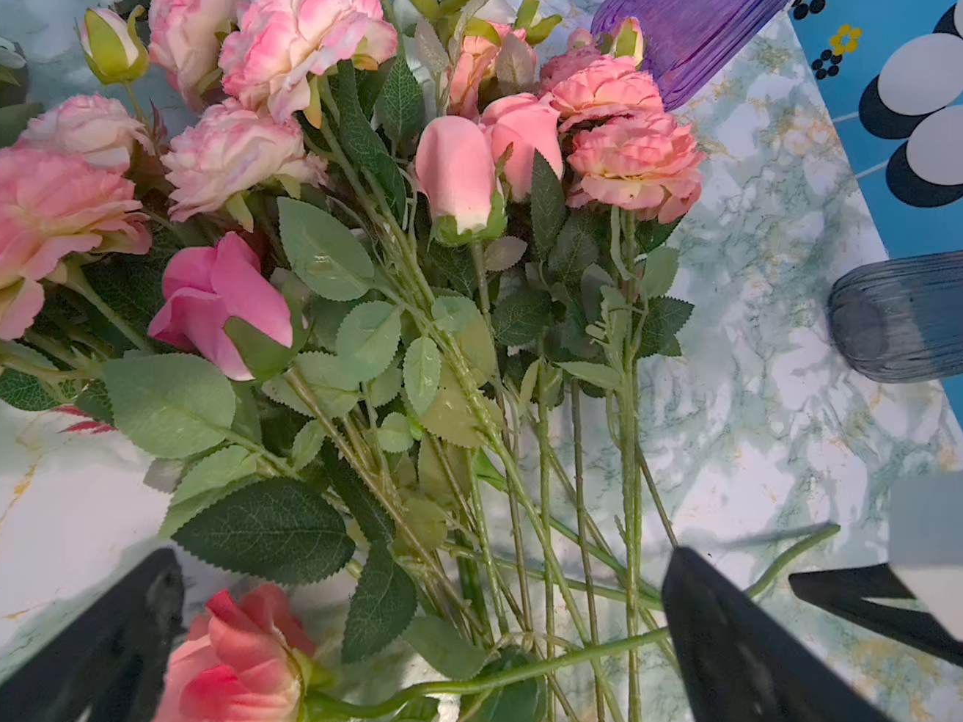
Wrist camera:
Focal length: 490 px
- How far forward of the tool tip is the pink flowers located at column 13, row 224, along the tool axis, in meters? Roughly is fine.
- 0.10m
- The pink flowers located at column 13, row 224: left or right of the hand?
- Left
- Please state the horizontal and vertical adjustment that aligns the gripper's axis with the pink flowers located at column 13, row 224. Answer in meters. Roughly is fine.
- 0.14m to the left, 0.03m up
